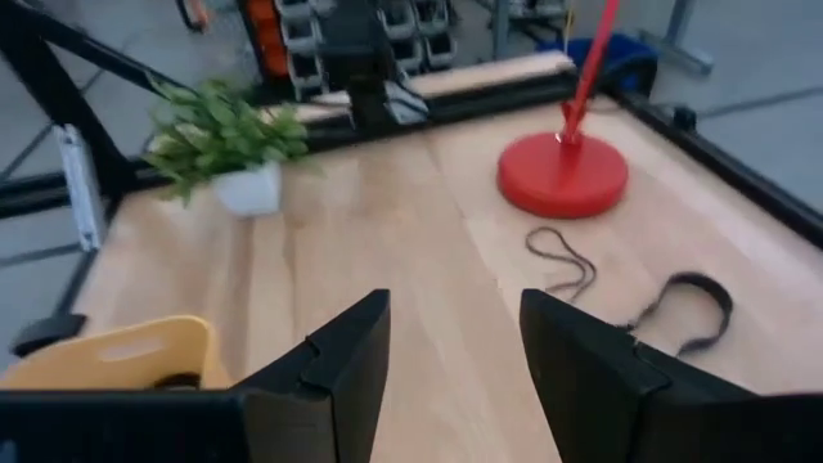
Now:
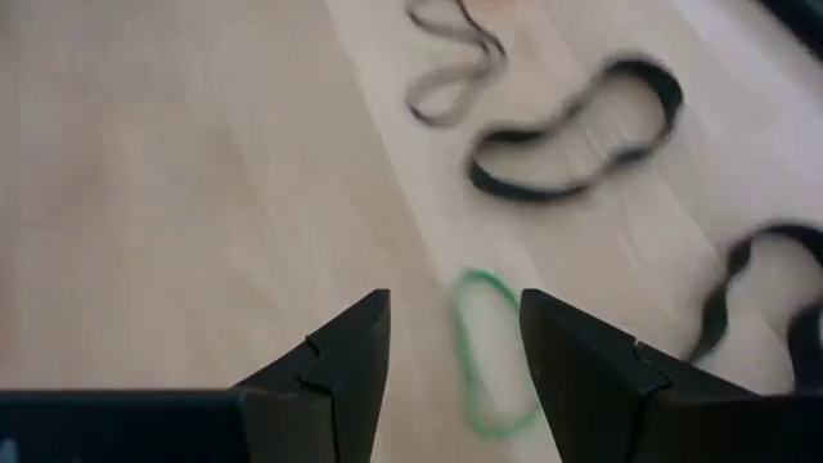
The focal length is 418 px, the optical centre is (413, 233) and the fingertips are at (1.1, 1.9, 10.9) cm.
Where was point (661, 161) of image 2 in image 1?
[723, 349]
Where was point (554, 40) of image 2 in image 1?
[630, 261]
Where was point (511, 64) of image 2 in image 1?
[600, 278]
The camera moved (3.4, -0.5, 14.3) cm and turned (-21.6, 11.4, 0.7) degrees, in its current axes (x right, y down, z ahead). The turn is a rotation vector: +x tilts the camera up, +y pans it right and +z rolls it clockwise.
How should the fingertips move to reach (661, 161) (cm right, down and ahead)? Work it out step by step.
In image 1: (723, 349)
Lens distortion: small
Corrected for the turn = (723, 349) rotated by (21.6, -11.4, -0.7) degrees = (603, 181)
Parallax in x = 603 - 661 = -58 px
Pixels from centre = 603 - 413 = 190 px
Depth = (focal length * move right - pixels from centre * move ahead) / parallax = (418 * 3.4 - 190 * 14.3) / (-58) = (1421.2 - 2717) / (-58) = -1295.8 / (-58) = 22.3 cm
Right of the camera = (x - centre x) * depth / focal length = (661 - 413) * 22.3 / 418 = 13.2 cm
Down from the camera = (y - centre y) * depth / focal length = (161 - 233) * 22.3 / 418 = -3.8 cm
Offset = (right, down, depth) - fingertips = (13.2, -3.8, 22.3) - (1.1, 1.9, 10.9) = (12.1, -5.7, 11.4) cm
Between the fingers? no
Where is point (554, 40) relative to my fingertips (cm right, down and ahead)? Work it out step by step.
In image 1: (630, 261)
Lens distortion: small
Corrected for the turn = (630, 261) rotated by (21.6, -11.4, -0.7) degrees = (539, 101)
Parallax in y = 101 - 40 = 61 px
Pixels from centre = 101 - 233 = -132 px
Depth = (focal length * move down - pixels from centre * move ahead) / parallax = (418 * (-0.5) - (-132) * 14.3) / 61 = (-209 - (-1887.6)) / 61 = 1678.6 / 61 = 27.5 cm
Right of the camera ≈ 9.4 cm
Down from the camera ≈ -12.8 cm
Offset = (right, down, depth) - fingertips = (9.4, -12.8, 27.5) - (1.1, 1.9, 10.9) = (8.3, -14.7, 16.6) cm
Between the fingers? no
